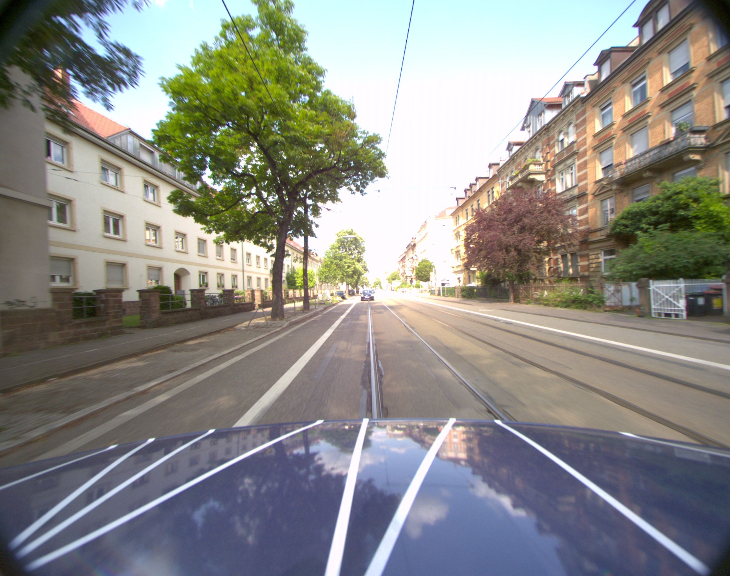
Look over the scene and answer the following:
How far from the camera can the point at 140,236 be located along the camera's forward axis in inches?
668

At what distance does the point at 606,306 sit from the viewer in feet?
39.9

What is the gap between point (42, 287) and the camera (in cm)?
707

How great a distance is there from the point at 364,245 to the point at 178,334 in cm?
4817

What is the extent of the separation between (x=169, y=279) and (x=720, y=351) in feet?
87.6

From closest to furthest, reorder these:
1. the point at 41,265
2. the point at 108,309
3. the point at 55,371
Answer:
the point at 55,371, the point at 41,265, the point at 108,309

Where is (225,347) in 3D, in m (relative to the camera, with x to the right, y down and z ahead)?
(-4.54, 1.81, 8.25)

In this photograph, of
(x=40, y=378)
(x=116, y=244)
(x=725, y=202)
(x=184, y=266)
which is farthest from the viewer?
(x=184, y=266)

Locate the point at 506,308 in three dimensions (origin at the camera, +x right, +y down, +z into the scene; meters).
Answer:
(9.51, 1.19, 17.43)

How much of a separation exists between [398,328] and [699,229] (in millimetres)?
15053

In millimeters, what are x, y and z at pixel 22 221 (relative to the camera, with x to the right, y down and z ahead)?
(-9003, -1805, 6706)

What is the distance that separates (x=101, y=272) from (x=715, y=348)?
24.7 m

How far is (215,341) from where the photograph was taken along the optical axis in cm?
914

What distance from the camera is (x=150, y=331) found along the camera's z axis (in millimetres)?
10406

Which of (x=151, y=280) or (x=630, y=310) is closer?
(x=630, y=310)

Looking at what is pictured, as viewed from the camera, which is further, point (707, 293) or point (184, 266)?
point (184, 266)

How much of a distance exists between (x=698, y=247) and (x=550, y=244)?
8.69 metres

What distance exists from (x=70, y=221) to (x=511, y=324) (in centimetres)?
2176

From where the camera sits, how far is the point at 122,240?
51.3 ft

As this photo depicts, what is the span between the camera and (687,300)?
9.77 metres

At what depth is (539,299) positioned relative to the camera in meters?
16.9

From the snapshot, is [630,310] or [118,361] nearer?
[118,361]

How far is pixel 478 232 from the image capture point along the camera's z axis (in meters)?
21.0
